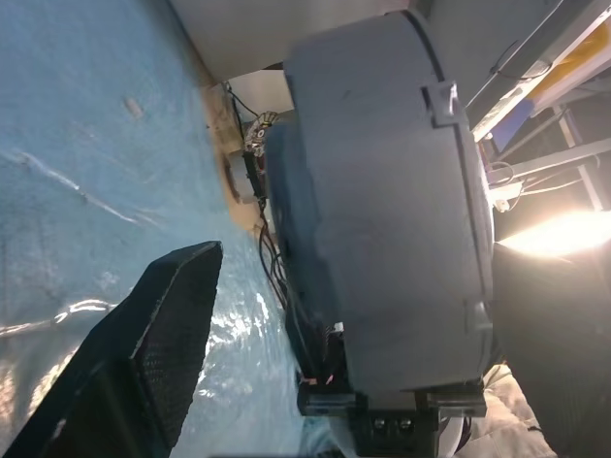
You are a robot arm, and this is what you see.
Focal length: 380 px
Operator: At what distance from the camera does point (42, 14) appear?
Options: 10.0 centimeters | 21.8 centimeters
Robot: 21.8 centimeters
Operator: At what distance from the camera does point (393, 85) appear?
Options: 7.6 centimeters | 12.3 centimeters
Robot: 7.6 centimeters
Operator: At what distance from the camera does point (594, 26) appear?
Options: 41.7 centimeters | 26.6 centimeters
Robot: 41.7 centimeters
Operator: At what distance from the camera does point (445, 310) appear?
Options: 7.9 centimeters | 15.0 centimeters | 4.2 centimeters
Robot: 7.9 centimeters
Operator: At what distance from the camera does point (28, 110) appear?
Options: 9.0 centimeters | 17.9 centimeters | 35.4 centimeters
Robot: 17.9 centimeters
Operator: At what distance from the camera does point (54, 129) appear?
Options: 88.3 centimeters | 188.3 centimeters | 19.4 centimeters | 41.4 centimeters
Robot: 19.4 centimeters
